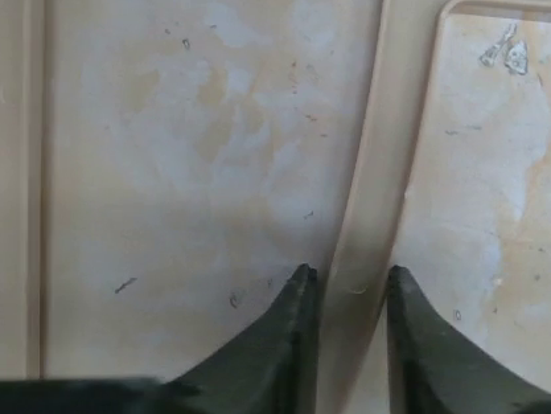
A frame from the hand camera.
please estimate depth for pixel (56, 94)
A rough figure will do. Answer in a sentence.
Pixel (56, 94) sits 16 cm from the camera.
what is distance of pixel (411, 240) to the camera
A rough figure will do. Answer in a sentence.
In camera coordinates, pixel (411, 240) has a depth of 15 cm.
Need depth of pixel (32, 181) from the camera. A rough figure will do. Answer in a sentence.
In this image, the depth of pixel (32, 181) is roughly 16 cm.
Pixel (101, 234) is how far from the camera? A rough figure will do. Answer in a sentence.
In camera coordinates, pixel (101, 234) has a depth of 16 cm.
What is the direct line distance between pixel (200, 160) and pixel (411, 240)? A rough figure will do. Answer in a sentence.
The vector from pixel (200, 160) to pixel (411, 240) has a length of 6 cm.
Estimate the distance from the camera to pixel (4, 36). A rough figure will do. Answer in a sentence.
Measured from the camera, pixel (4, 36) is 16 cm away.
distance camera pixel (200, 160)
A rough figure will do. Answer in a sentence.
The image puts pixel (200, 160) at a depth of 15 cm.
If I'm looking through this camera, how far away is pixel (56, 222)? A rough figure will do. Answer in a sentence.
Measured from the camera, pixel (56, 222) is 16 cm away.
